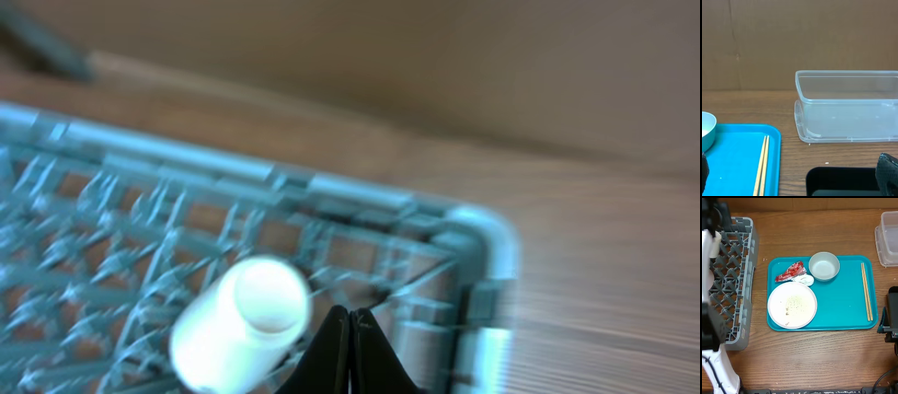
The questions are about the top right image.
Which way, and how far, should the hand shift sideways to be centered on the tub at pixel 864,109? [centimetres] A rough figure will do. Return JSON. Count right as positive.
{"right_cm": 15}

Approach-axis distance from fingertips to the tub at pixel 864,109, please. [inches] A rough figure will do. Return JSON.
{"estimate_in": 10}

